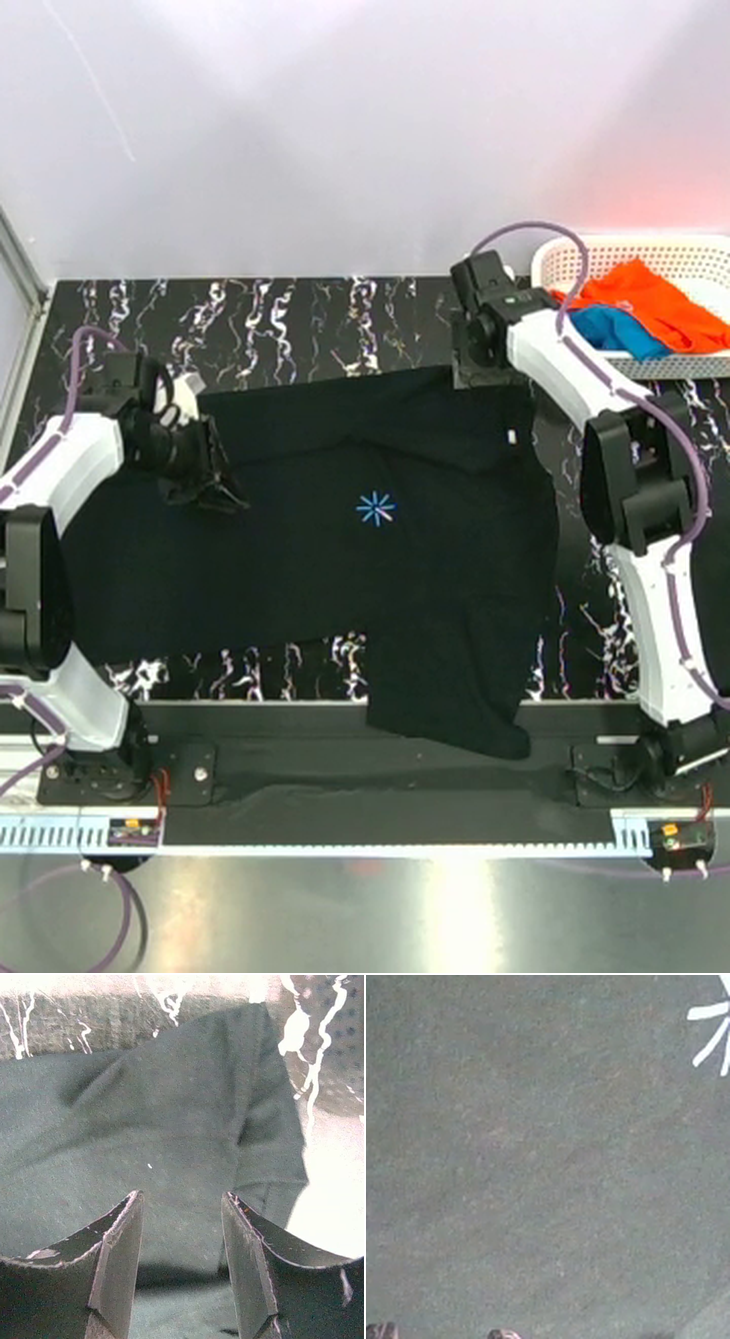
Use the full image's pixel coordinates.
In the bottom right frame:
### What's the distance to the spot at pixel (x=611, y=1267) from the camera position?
30.5 centimetres

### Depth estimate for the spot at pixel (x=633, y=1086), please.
26.5 centimetres

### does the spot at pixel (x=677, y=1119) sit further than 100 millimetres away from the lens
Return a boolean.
True

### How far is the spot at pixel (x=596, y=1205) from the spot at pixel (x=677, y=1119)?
4.5 centimetres

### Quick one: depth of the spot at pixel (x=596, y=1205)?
28.1 centimetres

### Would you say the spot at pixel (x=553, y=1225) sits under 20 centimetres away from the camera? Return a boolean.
False

